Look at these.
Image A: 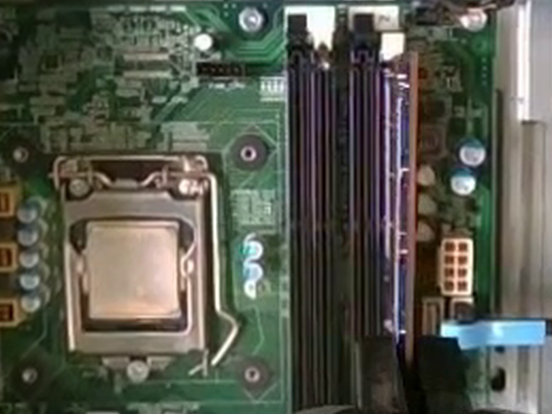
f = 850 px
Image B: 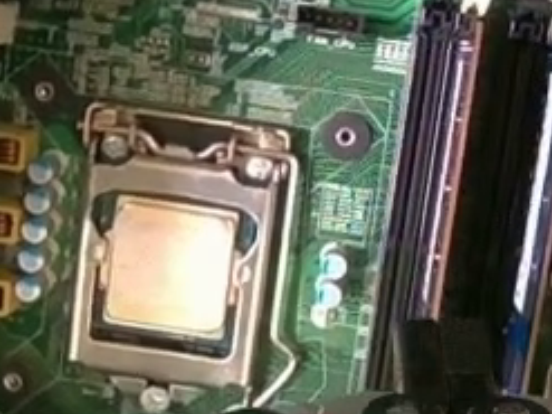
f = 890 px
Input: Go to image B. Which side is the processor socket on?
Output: Left
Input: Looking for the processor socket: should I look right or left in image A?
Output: Left
